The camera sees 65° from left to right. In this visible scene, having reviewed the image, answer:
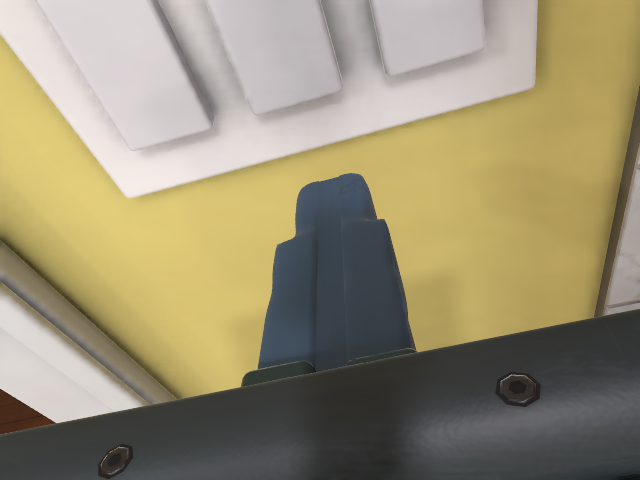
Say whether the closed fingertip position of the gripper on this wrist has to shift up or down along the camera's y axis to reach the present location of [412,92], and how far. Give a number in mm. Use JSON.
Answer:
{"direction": "up", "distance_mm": 41}

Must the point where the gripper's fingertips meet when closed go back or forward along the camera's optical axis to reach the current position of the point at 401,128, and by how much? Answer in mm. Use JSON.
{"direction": "forward", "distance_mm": 42}

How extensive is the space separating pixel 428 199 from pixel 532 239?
0.063 m

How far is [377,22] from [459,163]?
78mm

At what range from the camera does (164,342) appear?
0.954 feet

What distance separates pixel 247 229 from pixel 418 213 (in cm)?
7.7

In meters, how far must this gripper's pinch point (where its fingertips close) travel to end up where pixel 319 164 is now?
0.056

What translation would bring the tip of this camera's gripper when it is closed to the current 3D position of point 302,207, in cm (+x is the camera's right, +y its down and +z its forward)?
(-1.0, 0.1, -1.6)

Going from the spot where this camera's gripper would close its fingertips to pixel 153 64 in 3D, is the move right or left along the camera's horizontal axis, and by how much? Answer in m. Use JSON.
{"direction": "left", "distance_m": 0.057}

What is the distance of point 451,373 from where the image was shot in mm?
61

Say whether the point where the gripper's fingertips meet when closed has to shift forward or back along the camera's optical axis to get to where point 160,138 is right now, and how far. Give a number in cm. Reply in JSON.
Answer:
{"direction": "forward", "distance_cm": 2.2}

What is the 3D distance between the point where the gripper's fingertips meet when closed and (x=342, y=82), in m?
0.043

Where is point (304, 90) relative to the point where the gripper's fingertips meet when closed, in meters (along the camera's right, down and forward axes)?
(-0.011, -0.038, 0.012)

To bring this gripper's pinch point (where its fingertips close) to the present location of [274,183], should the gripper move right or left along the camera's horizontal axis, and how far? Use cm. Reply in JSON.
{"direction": "left", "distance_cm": 2.4}

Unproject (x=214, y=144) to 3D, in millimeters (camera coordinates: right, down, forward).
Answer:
(-39, -35, 187)

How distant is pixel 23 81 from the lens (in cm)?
17.1

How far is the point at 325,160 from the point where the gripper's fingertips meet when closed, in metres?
0.056

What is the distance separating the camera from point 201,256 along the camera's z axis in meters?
0.240

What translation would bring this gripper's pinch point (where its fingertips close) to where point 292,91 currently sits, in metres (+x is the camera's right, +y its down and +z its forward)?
(-0.014, -0.038, 0.012)

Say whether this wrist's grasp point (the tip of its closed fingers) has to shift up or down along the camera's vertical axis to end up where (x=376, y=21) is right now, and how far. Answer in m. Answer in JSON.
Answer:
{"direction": "up", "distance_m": 0.055}
